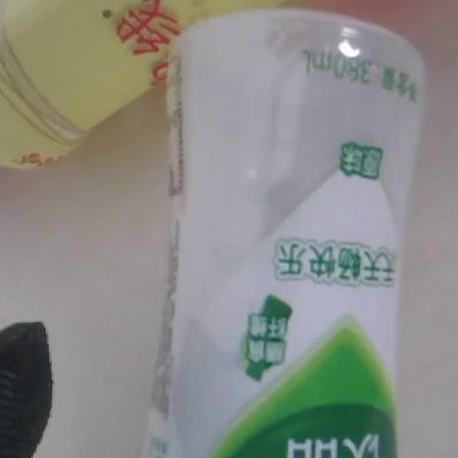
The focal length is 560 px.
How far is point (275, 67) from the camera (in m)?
0.117
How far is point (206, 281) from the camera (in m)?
0.117
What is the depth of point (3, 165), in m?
0.164
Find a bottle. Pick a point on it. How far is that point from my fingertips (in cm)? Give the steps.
Where the fingertips would meet: pixel (281, 367), depth ≈ 12.0 cm
Bottle: pixel (273, 415), depth ≈ 10.9 cm
Forward = object depth - fingertip depth = 10.9 - 12.0 = -1.1 cm
Right of the fingertips ≈ -0.2 cm
Down from the fingertips ≈ 0.6 cm
Total distance = sqrt(forward^2 + right^2 + down^2) = sqrt((-1.1)^2 + (-0.2)^2 + 0.6^2) = 1.3 cm
